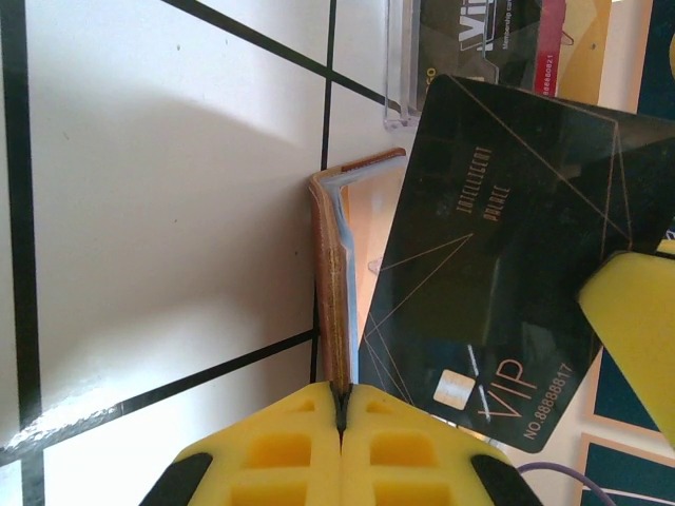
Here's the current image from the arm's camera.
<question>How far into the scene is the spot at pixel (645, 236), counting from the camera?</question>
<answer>approx. 86 millimeters</answer>
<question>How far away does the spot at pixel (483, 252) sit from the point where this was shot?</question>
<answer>approx. 97 millimeters</answer>
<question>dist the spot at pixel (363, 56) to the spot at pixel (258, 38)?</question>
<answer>approx. 62 millimeters</answer>
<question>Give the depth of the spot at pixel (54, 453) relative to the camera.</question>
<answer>approx. 90 millimeters</answer>
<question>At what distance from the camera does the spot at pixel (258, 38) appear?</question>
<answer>approx. 124 millimeters</answer>
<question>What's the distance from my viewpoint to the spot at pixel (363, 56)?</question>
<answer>approx. 173 millimeters</answer>
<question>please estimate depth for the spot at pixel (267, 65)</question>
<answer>approx. 128 millimeters</answer>
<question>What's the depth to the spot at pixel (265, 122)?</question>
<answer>approx. 131 millimeters</answer>
